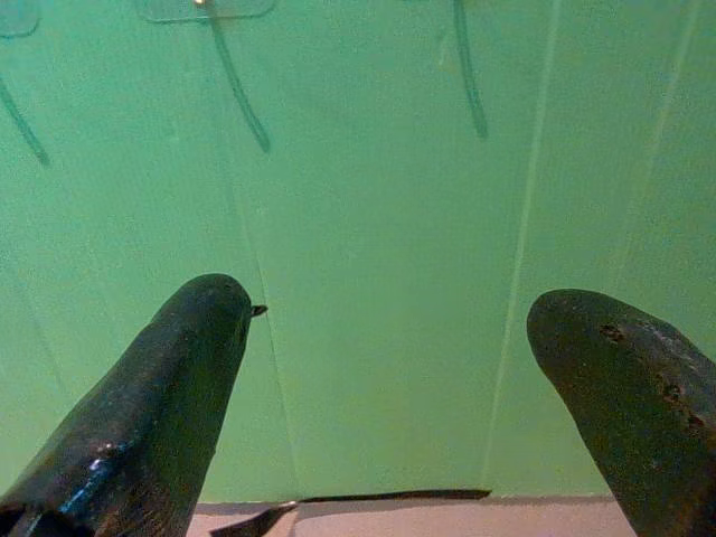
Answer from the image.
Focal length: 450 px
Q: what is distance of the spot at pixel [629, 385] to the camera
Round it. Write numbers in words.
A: seven centimetres
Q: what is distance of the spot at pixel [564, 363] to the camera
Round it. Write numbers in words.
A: nine centimetres
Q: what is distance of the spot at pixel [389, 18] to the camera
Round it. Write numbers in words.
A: eighteen centimetres
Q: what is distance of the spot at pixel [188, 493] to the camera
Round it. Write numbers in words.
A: seven centimetres
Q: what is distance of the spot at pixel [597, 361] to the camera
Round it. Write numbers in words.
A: eight centimetres
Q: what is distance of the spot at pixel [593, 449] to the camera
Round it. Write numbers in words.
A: eight centimetres
